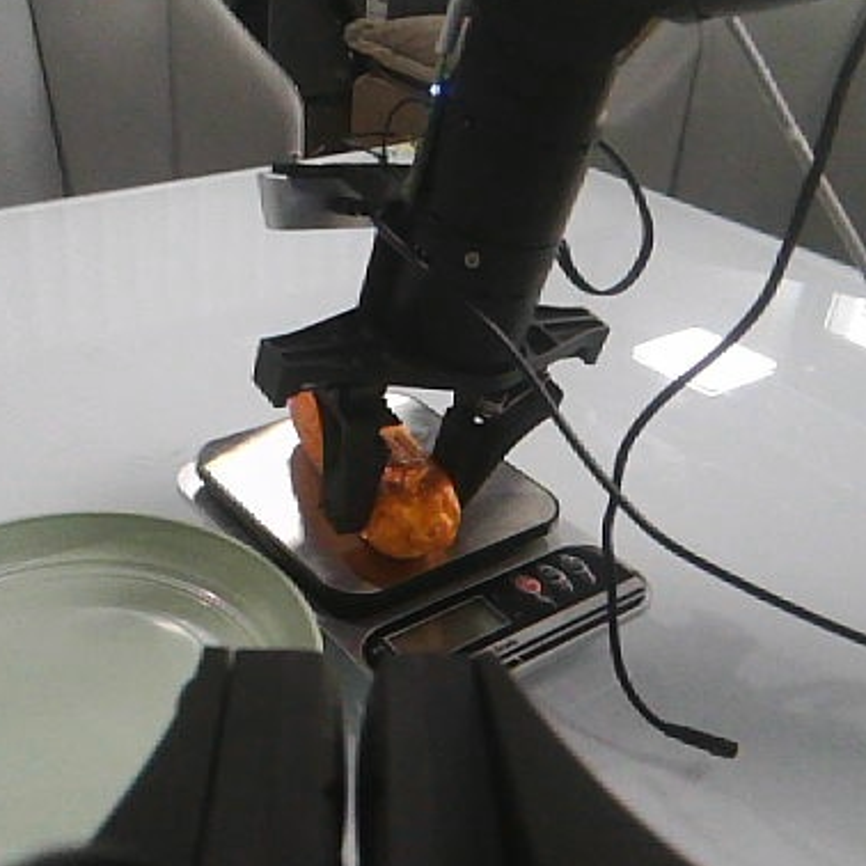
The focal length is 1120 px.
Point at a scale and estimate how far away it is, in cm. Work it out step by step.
Position in the image: (516, 592)
Edge pixels: (215, 521), (642, 605)
Apparent span = sqrt((642 - 215)^2 + (605 - 521)^2) = 435 px
True span: about 20.2 cm
Depth = focal length * true span / apparent span = 1120 * 20.2 / 435 = 52.0 cm
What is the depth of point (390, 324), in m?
0.430
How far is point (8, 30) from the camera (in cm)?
116.5
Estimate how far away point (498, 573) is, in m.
0.506
